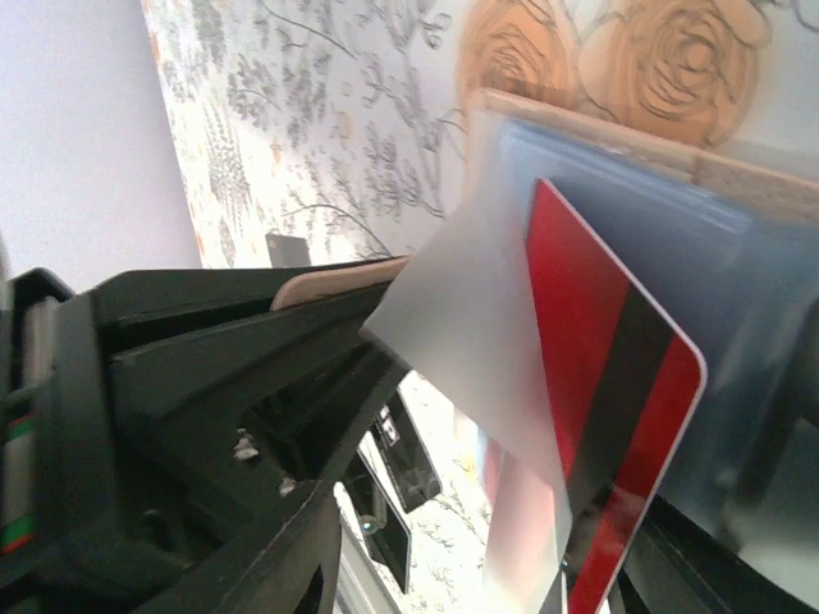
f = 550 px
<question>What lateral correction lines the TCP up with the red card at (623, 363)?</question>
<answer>2.2 centimetres to the right.</answer>
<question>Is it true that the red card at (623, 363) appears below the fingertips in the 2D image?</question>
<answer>No.</answer>
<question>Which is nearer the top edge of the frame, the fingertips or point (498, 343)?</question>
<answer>Point (498, 343).</answer>
